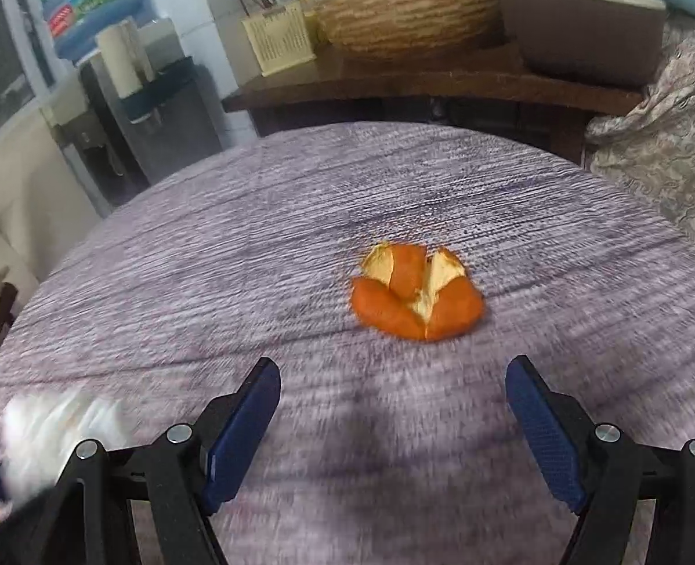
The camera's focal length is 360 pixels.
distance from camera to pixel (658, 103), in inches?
10.9 in.
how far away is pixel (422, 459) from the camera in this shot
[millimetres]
137 mm.
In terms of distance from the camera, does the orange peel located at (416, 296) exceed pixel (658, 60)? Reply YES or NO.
NO.
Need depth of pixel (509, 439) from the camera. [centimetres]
13.0 cm.
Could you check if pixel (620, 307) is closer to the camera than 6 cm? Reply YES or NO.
NO.
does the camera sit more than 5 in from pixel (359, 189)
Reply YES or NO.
YES.
